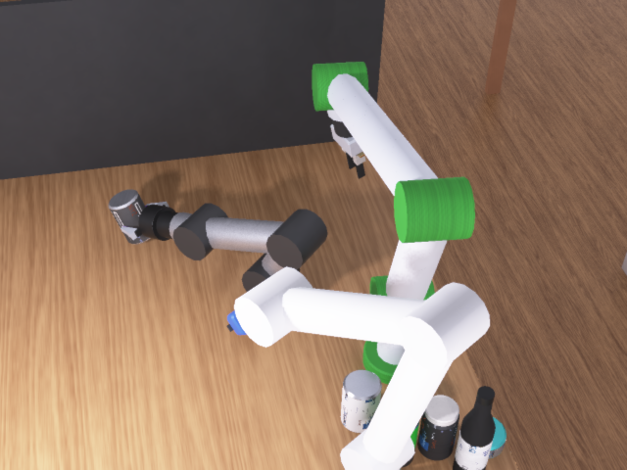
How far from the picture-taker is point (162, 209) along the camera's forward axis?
2.088m

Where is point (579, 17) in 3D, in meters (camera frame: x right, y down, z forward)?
(1.389, -1.138, 4.928)

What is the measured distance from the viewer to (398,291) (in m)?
1.744

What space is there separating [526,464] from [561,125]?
1836 mm

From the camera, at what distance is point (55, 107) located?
2285 millimetres

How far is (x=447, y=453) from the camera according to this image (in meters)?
1.780

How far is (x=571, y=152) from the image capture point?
4.050 m

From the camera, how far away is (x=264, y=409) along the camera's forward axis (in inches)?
73.75

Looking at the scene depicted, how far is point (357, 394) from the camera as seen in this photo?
1.769 m

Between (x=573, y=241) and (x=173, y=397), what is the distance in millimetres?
2176

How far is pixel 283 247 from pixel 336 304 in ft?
1.571

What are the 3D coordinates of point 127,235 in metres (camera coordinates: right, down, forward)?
(-0.427, 0.001, 2.168)

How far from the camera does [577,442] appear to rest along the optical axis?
9.623 feet

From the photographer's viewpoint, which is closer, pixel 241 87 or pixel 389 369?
pixel 389 369

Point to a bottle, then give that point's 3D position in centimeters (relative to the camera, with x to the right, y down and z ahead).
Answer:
[476, 434], at (28.7, 35.1, 166.2)

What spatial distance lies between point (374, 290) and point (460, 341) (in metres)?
0.537

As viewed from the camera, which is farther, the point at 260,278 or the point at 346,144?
the point at 346,144

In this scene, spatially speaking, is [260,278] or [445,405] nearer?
[445,405]
